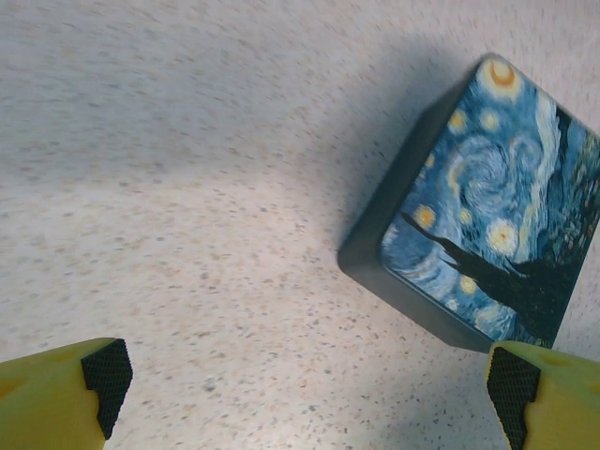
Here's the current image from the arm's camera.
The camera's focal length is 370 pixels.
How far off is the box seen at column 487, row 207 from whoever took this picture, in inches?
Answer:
8.8 in
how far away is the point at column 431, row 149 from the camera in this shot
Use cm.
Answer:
22.2 cm
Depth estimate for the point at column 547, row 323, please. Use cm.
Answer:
22.0 cm
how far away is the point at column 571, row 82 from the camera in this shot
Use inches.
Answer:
14.4 in
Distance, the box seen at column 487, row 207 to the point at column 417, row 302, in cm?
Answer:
7.3 cm
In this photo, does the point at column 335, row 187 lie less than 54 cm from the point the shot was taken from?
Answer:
yes
